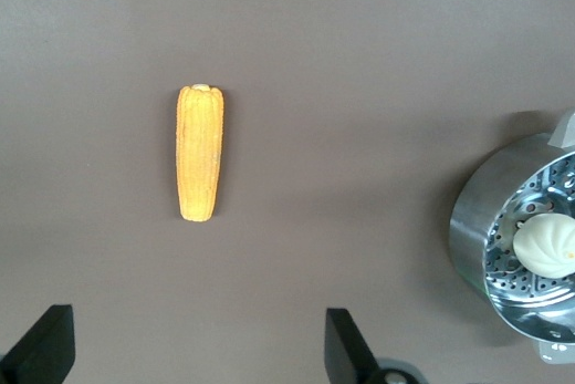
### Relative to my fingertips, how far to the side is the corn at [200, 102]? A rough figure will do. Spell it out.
nineteen millimetres to the left

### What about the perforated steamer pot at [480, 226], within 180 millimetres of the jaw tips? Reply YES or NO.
NO

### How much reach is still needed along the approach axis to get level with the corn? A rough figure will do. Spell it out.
two hundred ninety-nine millimetres

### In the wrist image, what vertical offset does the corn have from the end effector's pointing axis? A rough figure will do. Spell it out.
eighty-nine millimetres up

